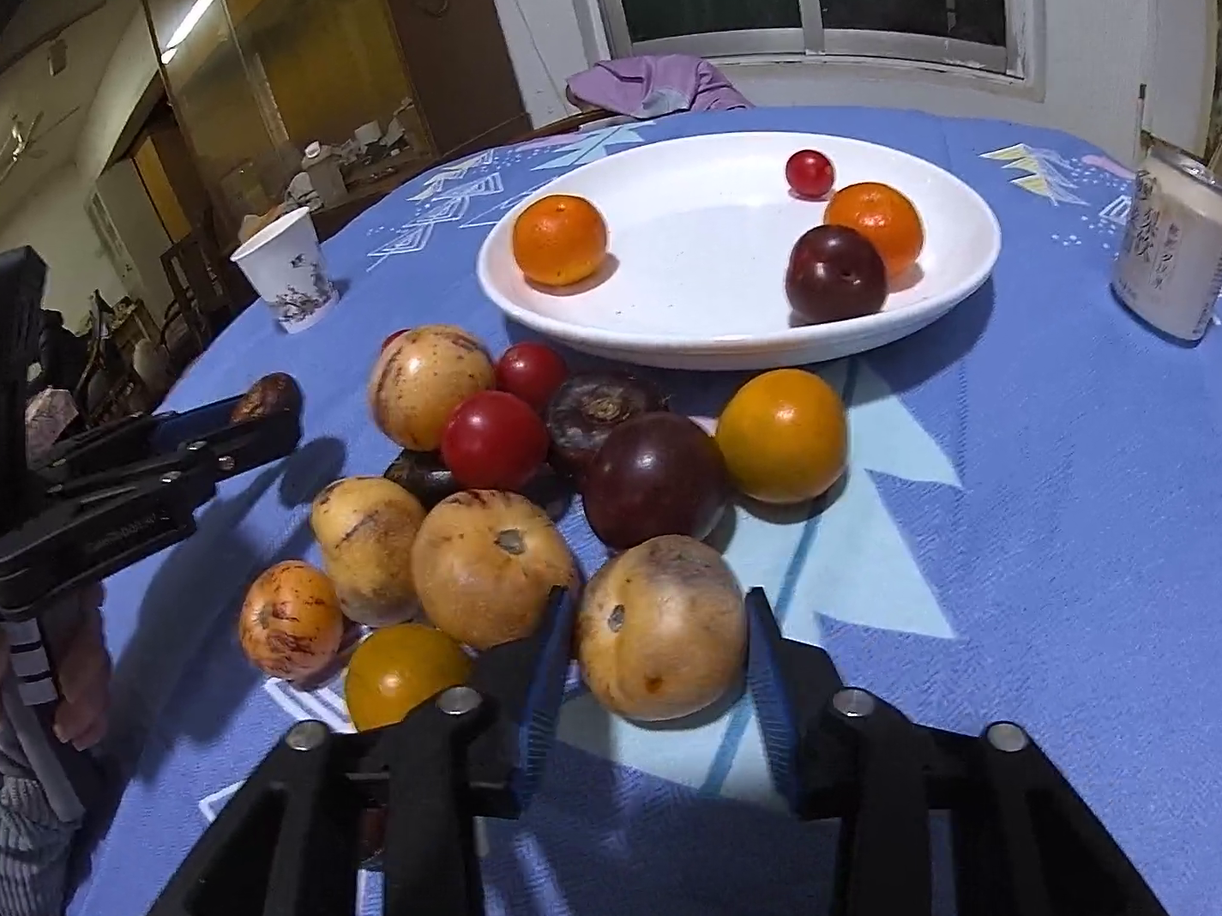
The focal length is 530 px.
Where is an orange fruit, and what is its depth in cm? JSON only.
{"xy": [782, 431], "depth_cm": 13.4}
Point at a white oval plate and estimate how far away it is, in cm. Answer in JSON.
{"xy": [706, 222], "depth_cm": 28.1}
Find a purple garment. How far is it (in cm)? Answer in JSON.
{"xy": [644, 87], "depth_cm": 90.9}
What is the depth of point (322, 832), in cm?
4.7
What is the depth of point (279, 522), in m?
0.194
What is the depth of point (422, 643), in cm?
11.1
